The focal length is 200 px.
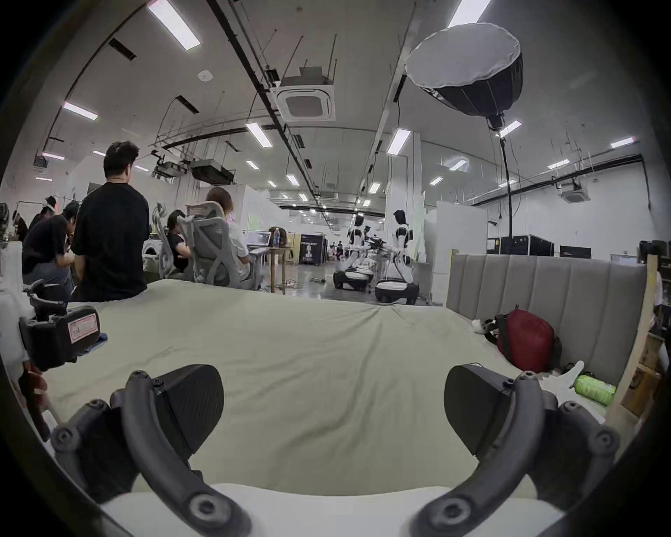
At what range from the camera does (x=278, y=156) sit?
20.854ft

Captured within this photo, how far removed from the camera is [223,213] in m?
1.09

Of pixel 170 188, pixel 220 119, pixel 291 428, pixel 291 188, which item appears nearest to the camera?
pixel 291 428

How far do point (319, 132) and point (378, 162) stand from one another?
2273 millimetres

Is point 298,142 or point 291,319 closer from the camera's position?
point 291,319

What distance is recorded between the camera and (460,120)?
3.83m

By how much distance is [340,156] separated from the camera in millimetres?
6539

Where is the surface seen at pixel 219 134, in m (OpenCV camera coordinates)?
(-3.102, -3.613, 3.943)

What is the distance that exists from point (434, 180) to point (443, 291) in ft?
15.89

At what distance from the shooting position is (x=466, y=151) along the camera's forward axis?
208.16 inches

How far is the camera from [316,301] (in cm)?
108.0

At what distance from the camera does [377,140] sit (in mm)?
4799

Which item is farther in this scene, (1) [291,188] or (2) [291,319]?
(1) [291,188]

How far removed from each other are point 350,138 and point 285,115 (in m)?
3.53

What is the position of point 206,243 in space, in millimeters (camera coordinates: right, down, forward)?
(-844, -166, 1122)

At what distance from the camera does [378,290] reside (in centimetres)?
308.4

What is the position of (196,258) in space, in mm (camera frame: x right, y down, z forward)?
(-1001, -71, 1208)

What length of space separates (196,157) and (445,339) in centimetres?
841.9

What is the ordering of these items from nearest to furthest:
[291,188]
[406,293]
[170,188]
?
[406,293], [170,188], [291,188]

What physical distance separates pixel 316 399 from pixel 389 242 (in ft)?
9.80

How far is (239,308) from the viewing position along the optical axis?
2.624ft

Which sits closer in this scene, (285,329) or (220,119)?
(285,329)

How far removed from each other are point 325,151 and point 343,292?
5.42 meters
